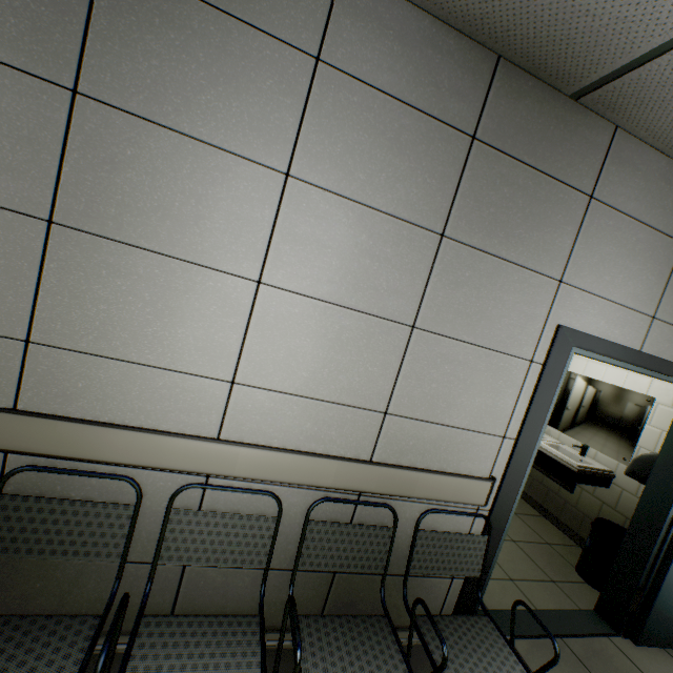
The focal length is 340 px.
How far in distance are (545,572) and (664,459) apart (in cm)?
154

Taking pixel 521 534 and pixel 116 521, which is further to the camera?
pixel 521 534

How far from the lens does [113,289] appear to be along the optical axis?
4.58 ft

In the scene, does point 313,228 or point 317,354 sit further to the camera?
point 317,354

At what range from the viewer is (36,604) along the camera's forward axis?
5.09ft

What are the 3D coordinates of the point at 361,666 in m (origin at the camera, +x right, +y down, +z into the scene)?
(0.11, 1.45, 1.48)

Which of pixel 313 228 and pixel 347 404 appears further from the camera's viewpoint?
pixel 347 404

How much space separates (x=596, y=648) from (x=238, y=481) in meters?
3.06

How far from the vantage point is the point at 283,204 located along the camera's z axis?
59.1 inches

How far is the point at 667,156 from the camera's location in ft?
6.45

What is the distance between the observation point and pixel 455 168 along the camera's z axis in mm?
1667

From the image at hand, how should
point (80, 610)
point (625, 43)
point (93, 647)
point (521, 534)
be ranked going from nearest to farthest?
point (93, 647) → point (625, 43) → point (80, 610) → point (521, 534)

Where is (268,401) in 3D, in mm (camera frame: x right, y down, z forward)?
(-332, 317, 1648)

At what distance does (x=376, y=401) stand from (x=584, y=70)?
6.02 ft

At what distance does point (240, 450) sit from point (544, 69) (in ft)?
7.63

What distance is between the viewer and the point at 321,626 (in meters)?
1.60

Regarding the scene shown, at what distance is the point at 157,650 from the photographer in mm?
1319

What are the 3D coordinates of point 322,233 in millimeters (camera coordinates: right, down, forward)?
(-66, -477, 1565)

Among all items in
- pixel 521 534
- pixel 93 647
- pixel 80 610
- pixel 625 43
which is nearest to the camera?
pixel 93 647

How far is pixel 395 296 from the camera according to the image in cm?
171

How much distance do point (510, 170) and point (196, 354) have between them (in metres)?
1.82

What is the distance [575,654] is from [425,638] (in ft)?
5.47

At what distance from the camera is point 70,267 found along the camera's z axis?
1.35m
